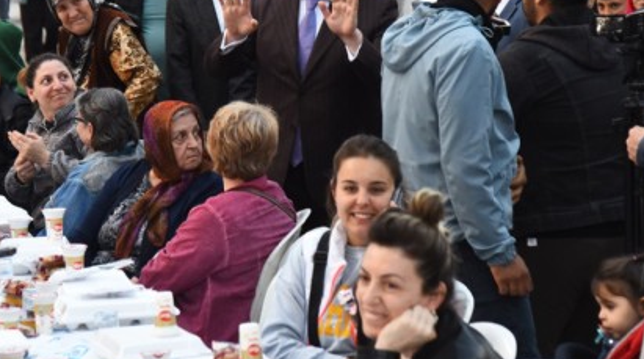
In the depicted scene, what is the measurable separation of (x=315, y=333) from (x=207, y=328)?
0.76m

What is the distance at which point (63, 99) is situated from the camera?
7.56m

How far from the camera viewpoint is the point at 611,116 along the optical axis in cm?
571

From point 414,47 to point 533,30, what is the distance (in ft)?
1.76

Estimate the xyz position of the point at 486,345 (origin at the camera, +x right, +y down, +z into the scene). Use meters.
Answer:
(0.41, 0.42, 4.05)

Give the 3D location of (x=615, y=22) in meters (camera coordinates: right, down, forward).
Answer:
(0.94, -0.50, 5.17)

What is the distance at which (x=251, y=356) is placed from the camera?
421 cm

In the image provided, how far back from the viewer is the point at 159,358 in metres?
4.46

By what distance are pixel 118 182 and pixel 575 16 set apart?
1.95m

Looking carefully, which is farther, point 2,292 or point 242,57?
point 242,57

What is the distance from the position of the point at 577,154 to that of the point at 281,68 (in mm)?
1585

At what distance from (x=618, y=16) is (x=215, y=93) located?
287cm

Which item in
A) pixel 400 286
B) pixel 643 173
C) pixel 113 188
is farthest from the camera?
pixel 113 188

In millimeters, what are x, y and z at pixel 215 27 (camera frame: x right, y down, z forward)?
(-516, -737, 7750)

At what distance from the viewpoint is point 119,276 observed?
5.29 m

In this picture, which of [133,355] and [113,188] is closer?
[133,355]

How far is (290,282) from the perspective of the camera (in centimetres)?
492

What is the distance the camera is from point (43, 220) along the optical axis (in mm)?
7084

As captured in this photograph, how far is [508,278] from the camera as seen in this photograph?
5.28 meters

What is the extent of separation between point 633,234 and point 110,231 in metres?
2.13

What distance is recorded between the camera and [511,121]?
5.35m

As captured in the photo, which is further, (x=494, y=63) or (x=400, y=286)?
(x=494, y=63)

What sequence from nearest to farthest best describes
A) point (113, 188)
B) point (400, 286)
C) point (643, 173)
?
point (400, 286) < point (643, 173) < point (113, 188)
